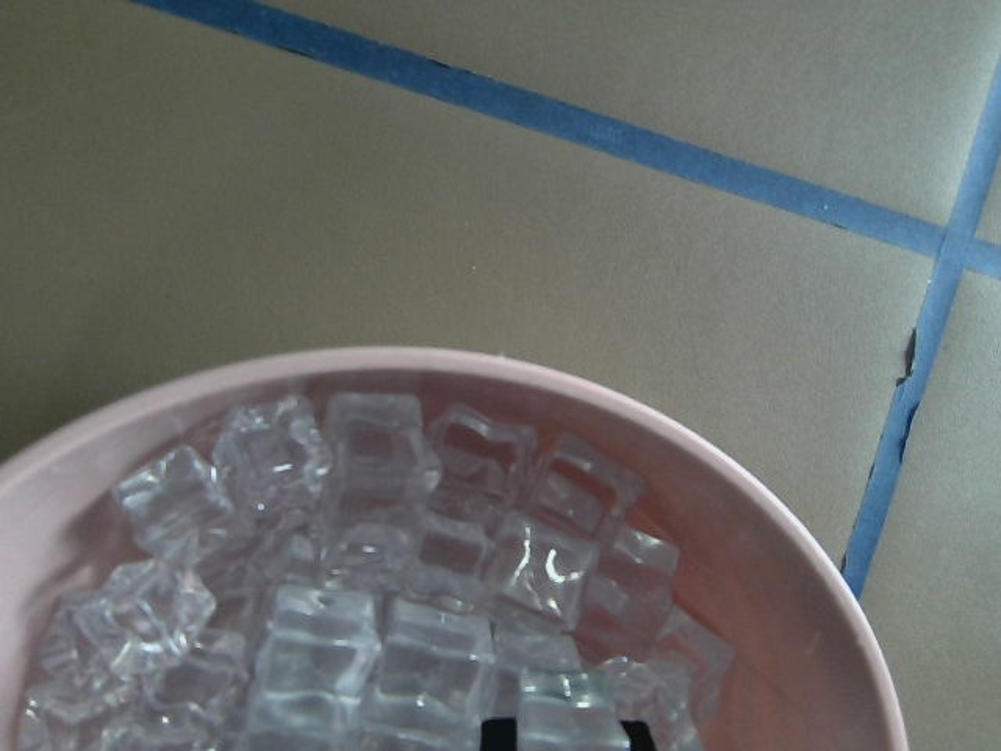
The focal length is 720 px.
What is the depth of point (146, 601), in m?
0.16
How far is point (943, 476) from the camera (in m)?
0.24
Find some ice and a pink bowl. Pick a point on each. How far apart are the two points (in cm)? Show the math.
Ice: pixel (548, 726), depth: about 14.8 cm
Pink bowl: pixel (807, 684), depth: about 15.7 cm
Offset in the image plane: about 5.7 cm
Depth offset = 15.7 - 14.8 = 0.9 cm
Distance = sqrt(offset in the image plane^2 + depth offset^2) = sqrt(5.7^2 + 0.9^2) = 5.8 cm
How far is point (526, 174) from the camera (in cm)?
20.8
